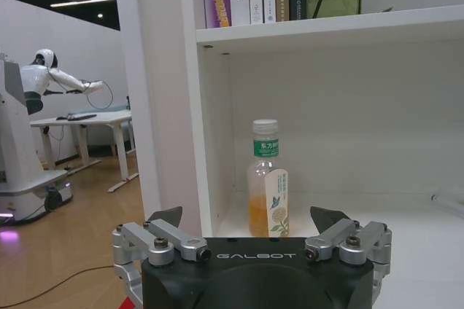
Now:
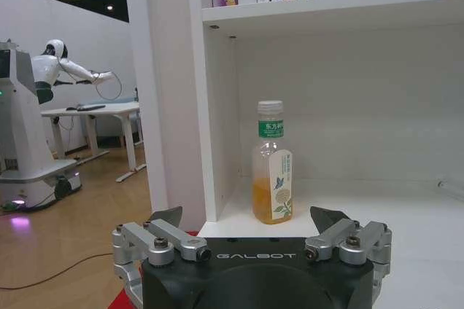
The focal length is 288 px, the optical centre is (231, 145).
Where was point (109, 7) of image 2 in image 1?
[100, 15]
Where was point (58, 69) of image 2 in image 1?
[47, 79]
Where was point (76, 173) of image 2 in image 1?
[67, 184]
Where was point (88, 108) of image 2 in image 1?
[79, 118]
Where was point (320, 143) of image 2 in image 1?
[314, 158]
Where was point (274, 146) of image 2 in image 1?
[270, 165]
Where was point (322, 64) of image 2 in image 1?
[315, 79]
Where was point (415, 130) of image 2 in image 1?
[407, 143]
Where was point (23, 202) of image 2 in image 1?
[12, 215]
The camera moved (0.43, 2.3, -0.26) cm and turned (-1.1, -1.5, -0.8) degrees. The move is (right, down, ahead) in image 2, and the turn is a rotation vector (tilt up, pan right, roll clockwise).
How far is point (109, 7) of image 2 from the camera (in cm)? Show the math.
In image 1: (100, 15)
Lens distortion: small
Corrected for the turn = (100, 15) rotated by (1.1, 1.5, 0.8) degrees = (110, 8)
Shift in x = 110 - 109 = 1 px, too small to triangulate
Estimated depth ≈ 556.0 cm
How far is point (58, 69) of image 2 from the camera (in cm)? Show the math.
In image 1: (47, 79)
Lens distortion: small
Corrected for the turn = (47, 79) rotated by (1.1, 1.5, 0.8) degrees = (58, 72)
Shift in y = 72 - 69 = 3 px, too small to triangulate
Estimated depth ≈ 252.4 cm
